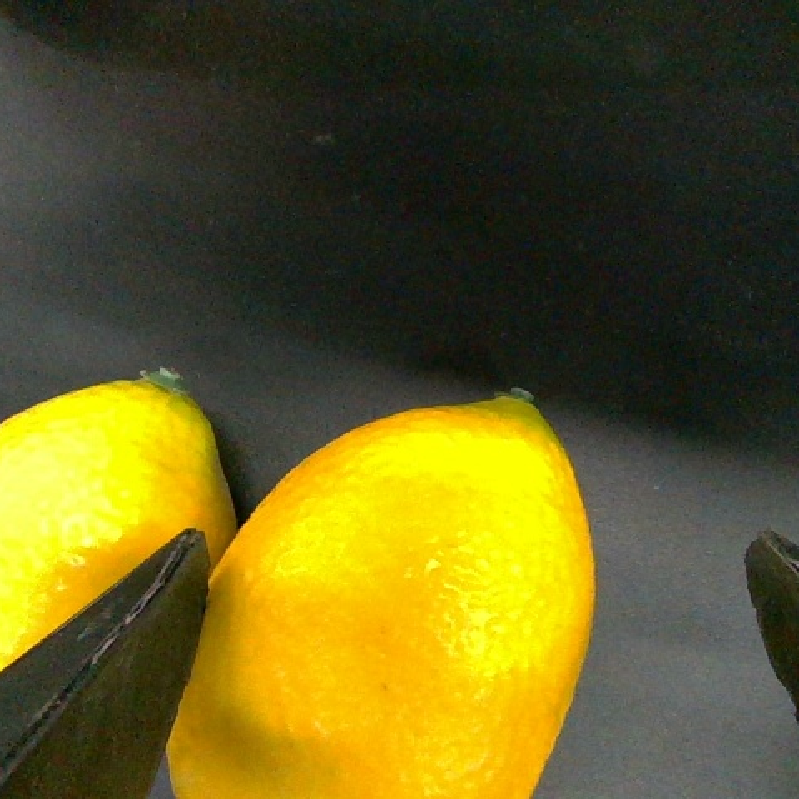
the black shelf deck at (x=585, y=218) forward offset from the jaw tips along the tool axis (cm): 7.5
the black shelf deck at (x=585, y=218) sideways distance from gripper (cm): 3.0 to the right
